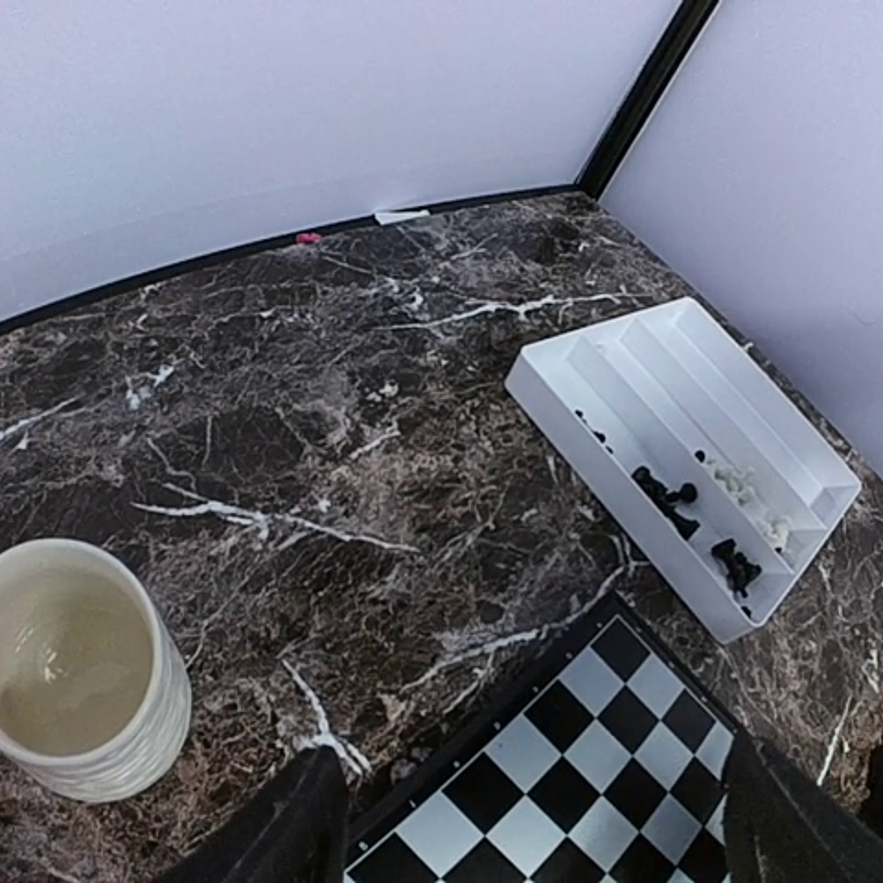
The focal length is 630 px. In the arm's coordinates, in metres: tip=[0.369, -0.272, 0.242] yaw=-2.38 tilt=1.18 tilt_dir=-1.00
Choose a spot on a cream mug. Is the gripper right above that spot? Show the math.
Cream mug: pixel (68, 670)
Where the gripper would land: (339, 852)
Gap right in the image ≈ -0.144 m
Gap up in the image ≈ 0.055 m
Image right, in the arm's axes = (cos(yaw), sin(yaw)) = (cos(-2.38), sin(-2.38)) = (-0.724, -0.690)
Image up, in the arm's axes = (-sin(yaw), cos(yaw)) = (0.690, -0.724)
Move = gap right × image right + gap up × image up = -0.144 × (-0.724, -0.690) + 0.055 × (0.690, -0.724) = (0.142, 0.060) m
New position = tip + move = (0.369, -0.272) + (0.142, 0.060) = (0.511, -0.212) m
Length of the move = √(0.142² + 0.060²) = 0.154 m
Lined up (within 0.02 m)? 0.154 ≥ 0.02, so no
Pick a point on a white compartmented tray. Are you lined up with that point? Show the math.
White compartmented tray: pixel (633, 400)
Where the gripper would land: (339, 852)
Gap right in the image ≈ 0.180 m
Gap up in the image ≈ 0.340 m
Image right, in the arm's axes = (cos(yaw), sin(yaw)) = (cos(-2.38), sin(-2.38)) = (-0.724, -0.690)
Image up, in the arm's axes = (-sin(yaw), cos(yaw)) = (0.690, -0.724)
Move = gap right × image right + gap up × image up = 0.180 × (-0.724, -0.690) + 0.340 × (0.690, -0.724) = (0.104, -0.370) m
New position = tip + move = (0.369, -0.272) + (0.104, -0.370) = (0.473, -0.642) m
Length of the move = √(0.104² + (-0.370)²) = 0.384 m
Lined up (within 0.02 m)? 0.384 ≥ 0.02, so no
